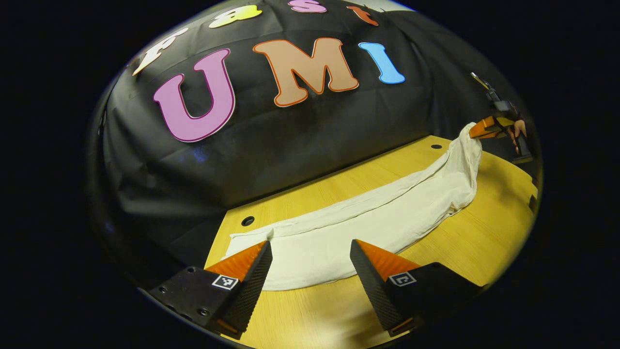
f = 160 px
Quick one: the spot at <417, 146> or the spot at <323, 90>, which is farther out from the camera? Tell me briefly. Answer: The spot at <417, 146>, I'd say.
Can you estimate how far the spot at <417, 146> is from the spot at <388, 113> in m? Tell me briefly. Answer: Around 0.217 m.
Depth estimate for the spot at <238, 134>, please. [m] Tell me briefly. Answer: Around 0.408 m.
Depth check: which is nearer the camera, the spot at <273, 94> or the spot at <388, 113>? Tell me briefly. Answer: The spot at <273, 94>.
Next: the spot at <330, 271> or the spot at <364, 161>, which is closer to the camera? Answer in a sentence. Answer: The spot at <330, 271> is the nearer one.
